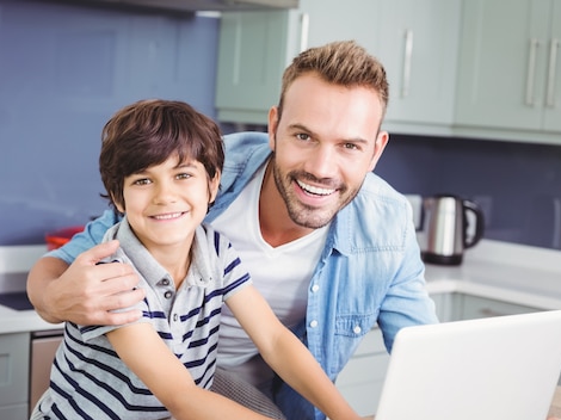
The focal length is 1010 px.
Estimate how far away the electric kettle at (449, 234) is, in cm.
378.9
